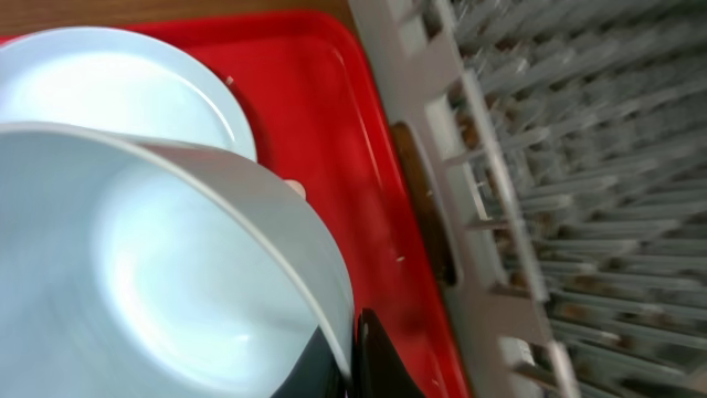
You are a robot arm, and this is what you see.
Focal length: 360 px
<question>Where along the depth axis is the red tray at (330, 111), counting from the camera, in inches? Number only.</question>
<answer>12.0</answer>
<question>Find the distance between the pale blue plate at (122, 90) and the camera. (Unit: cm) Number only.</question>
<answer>24.3</answer>
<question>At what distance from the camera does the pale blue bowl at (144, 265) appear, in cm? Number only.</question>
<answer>13.9</answer>
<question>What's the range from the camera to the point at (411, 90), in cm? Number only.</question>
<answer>28.1</answer>
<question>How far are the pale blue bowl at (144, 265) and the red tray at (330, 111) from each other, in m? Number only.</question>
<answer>0.203</answer>
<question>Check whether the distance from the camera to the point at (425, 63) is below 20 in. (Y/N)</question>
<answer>Y</answer>
